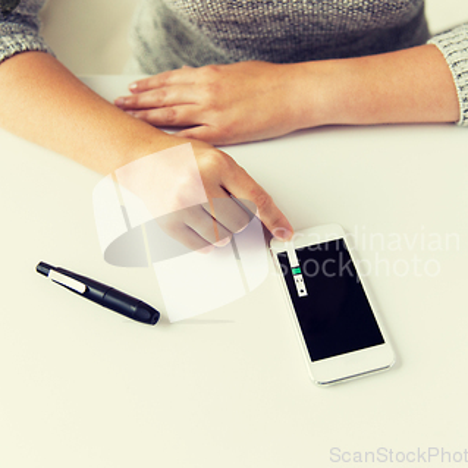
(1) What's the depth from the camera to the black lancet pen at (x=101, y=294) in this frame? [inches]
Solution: 17.1 inches
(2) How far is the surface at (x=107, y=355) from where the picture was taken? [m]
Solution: 0.423 metres
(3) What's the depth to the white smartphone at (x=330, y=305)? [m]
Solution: 0.434 metres
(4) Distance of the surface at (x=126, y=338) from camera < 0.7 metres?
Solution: yes
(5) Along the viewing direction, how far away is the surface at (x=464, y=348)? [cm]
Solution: 41.7 centimetres
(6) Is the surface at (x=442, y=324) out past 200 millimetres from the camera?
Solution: yes
